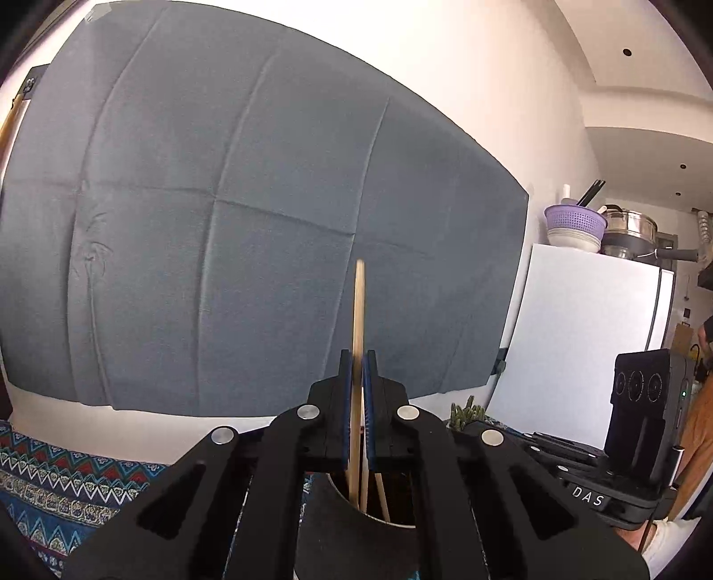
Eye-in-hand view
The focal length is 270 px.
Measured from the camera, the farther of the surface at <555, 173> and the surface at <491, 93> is the surface at <555, 173>.
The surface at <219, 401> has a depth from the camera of 34cm.
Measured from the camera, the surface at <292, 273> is 37cm away.
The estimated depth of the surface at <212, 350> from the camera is 33cm.
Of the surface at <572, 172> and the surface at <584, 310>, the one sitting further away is the surface at <572, 172>.
